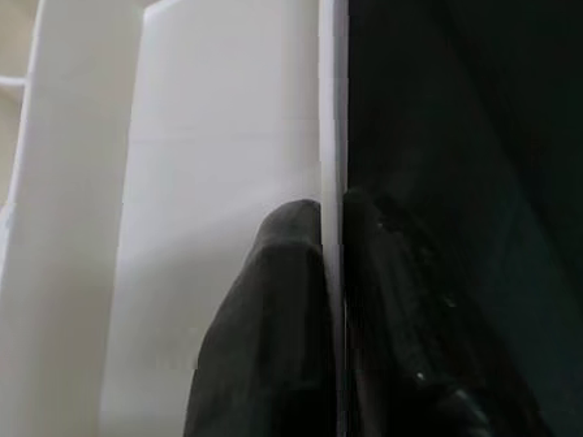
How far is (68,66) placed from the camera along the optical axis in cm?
13.0

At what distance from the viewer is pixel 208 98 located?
0.145 m

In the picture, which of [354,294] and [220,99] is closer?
[354,294]

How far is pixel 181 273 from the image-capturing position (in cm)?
12.8

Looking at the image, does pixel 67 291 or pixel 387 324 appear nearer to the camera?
pixel 387 324

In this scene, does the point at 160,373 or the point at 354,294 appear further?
the point at 160,373

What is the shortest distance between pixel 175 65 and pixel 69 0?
0.033 meters

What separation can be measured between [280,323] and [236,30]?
0.363 ft

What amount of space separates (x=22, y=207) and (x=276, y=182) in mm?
57

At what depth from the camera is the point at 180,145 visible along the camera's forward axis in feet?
0.466

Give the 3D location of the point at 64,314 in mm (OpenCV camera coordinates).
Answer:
(-50, 21, 117)

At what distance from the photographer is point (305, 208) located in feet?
0.262

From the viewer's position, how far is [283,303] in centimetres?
6.3

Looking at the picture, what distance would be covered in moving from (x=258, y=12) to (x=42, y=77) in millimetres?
62

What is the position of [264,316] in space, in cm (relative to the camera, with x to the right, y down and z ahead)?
(-0.3, 1.1, 6.2)

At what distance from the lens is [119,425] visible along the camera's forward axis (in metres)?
0.119

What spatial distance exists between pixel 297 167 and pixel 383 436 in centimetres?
7.8

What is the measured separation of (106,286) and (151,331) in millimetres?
16

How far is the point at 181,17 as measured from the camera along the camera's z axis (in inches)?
6.14

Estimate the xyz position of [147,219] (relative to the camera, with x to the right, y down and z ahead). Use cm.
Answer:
(-3.7, 0.0, 13.6)

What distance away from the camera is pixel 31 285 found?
10.9cm
